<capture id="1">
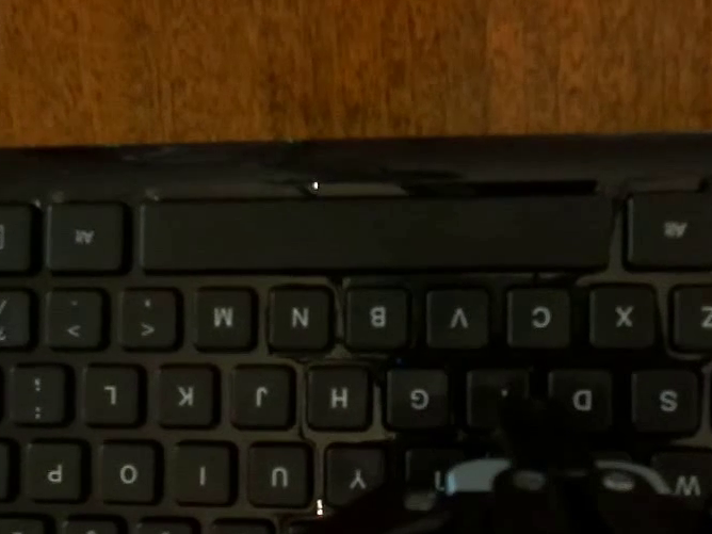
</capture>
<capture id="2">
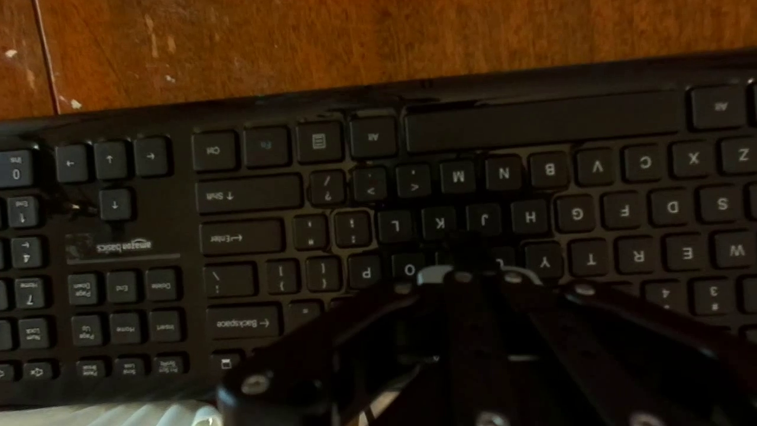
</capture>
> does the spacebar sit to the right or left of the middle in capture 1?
Right.
